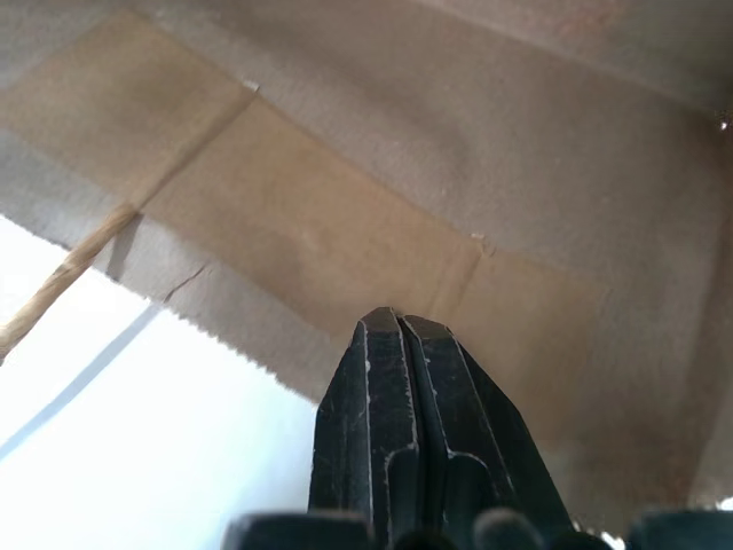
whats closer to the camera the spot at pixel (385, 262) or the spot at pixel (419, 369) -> spot at pixel (419, 369)
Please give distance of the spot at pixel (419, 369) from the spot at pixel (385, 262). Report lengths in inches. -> 1.7
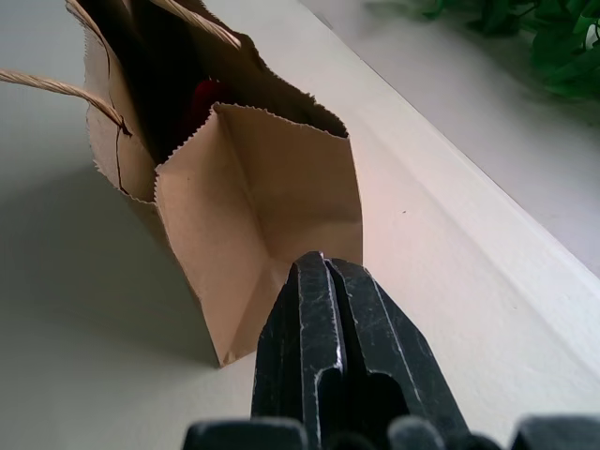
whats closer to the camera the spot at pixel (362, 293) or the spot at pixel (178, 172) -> spot at pixel (362, 293)
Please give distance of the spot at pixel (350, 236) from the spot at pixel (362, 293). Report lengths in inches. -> 3.9
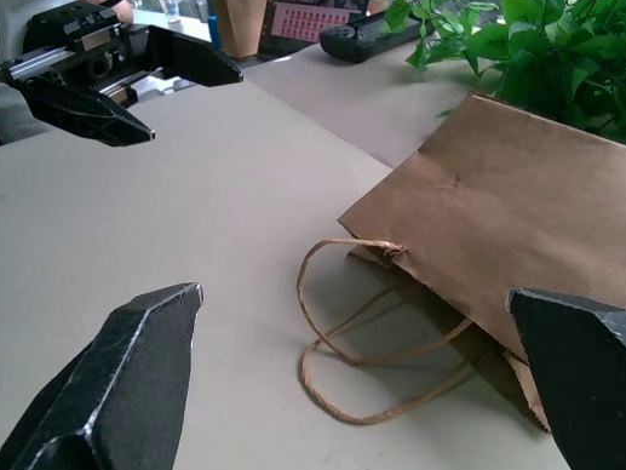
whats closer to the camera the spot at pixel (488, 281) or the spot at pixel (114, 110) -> spot at pixel (114, 110)
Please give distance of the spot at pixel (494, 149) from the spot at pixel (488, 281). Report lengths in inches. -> 4.4
